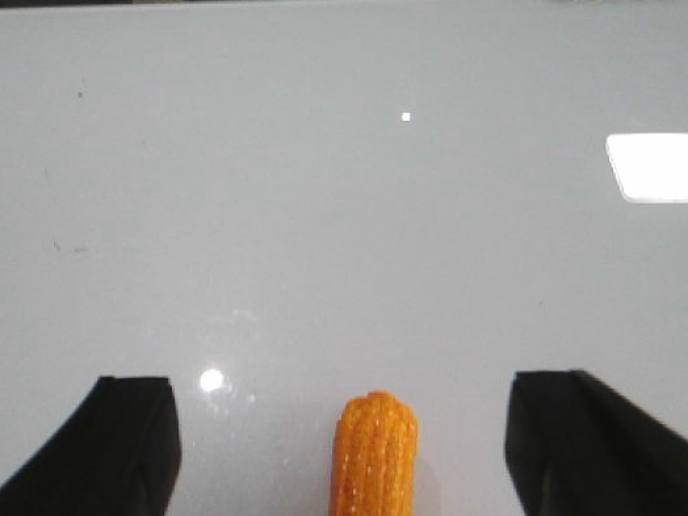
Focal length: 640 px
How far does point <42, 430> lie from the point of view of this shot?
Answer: Approximately 40.8 centimetres
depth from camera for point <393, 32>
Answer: Approximately 70.4 centimetres
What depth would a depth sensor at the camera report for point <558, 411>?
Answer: Approximately 10.2 centimetres
